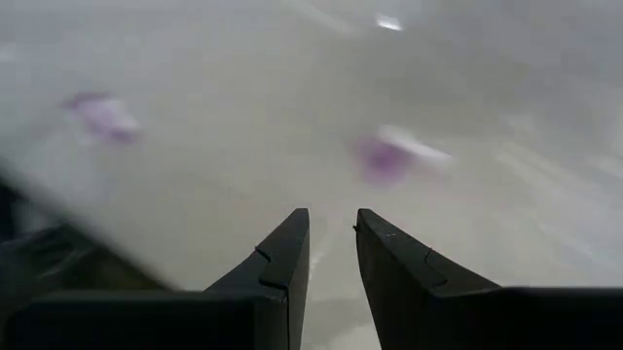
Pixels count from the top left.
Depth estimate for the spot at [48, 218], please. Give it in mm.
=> Roughly 304 mm from the viewpoint.
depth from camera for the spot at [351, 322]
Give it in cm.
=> I'd estimate 21.4 cm.
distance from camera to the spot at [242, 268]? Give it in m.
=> The depth is 0.066 m.
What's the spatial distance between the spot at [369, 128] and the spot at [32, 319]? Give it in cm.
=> Best guess: 12.9 cm.
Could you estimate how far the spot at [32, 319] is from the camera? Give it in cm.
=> I'd estimate 3.4 cm.
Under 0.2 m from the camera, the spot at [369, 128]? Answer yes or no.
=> yes
